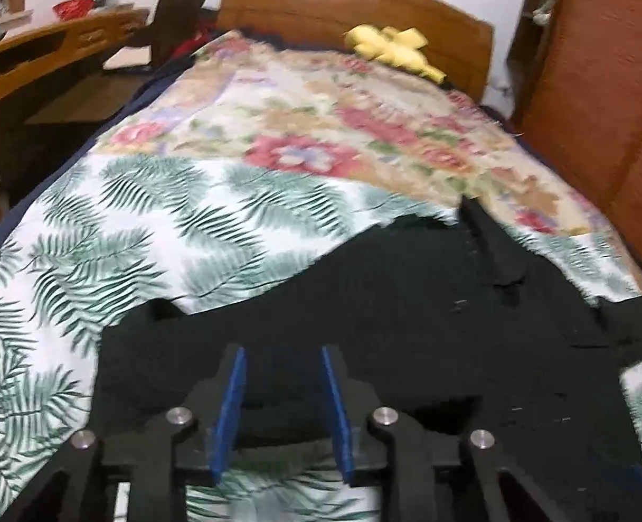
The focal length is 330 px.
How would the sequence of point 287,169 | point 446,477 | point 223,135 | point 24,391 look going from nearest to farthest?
point 446,477 → point 24,391 → point 287,169 → point 223,135

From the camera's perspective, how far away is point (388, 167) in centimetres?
59.8

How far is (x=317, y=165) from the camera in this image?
53.5cm

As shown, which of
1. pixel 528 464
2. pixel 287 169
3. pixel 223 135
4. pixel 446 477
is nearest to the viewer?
pixel 446 477

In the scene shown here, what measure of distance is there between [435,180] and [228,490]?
0.620 metres

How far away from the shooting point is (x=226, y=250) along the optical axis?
0.340 m

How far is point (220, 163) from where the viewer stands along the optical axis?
1.547ft

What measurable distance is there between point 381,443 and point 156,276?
0.932 ft

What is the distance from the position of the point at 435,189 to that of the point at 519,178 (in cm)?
40.1

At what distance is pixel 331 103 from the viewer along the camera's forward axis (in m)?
0.854

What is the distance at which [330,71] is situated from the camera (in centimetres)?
113.0

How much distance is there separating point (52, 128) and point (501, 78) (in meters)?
2.297

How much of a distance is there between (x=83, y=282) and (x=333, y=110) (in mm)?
750

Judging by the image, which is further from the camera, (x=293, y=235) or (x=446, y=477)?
(x=293, y=235)

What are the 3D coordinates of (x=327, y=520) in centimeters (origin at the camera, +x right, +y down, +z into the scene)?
(1.0, 17.9, 17.3)

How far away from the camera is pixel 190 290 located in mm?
289

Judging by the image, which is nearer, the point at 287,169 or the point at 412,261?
the point at 412,261

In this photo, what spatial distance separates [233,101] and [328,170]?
0.381 metres

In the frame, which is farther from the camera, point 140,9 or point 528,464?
point 140,9

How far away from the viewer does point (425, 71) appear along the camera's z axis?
1312mm

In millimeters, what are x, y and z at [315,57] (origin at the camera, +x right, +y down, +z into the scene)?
(1, -853, 1174)

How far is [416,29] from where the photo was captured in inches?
52.48

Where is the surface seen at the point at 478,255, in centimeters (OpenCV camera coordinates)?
(22.4, -0.8, 42.3)
